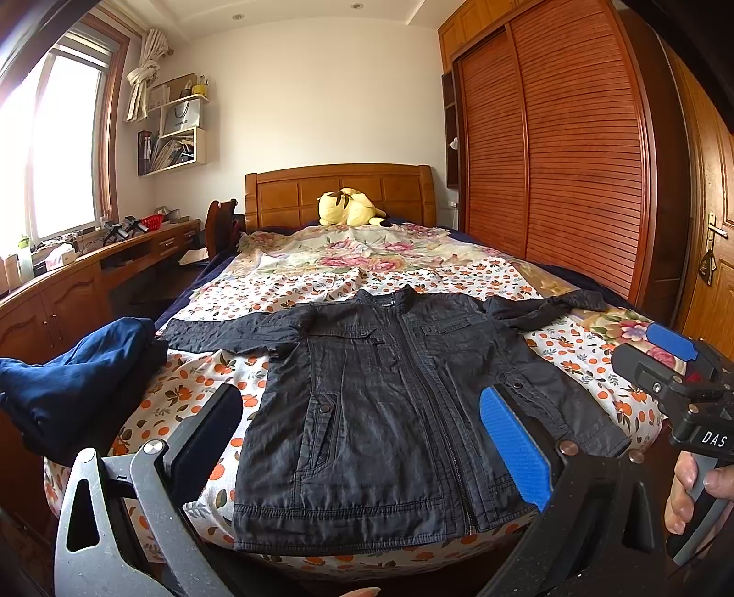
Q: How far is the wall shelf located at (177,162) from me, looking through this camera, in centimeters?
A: 157
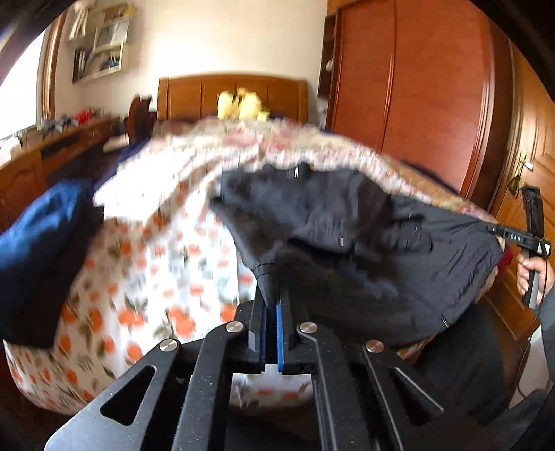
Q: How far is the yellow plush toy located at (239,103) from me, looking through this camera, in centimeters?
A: 150
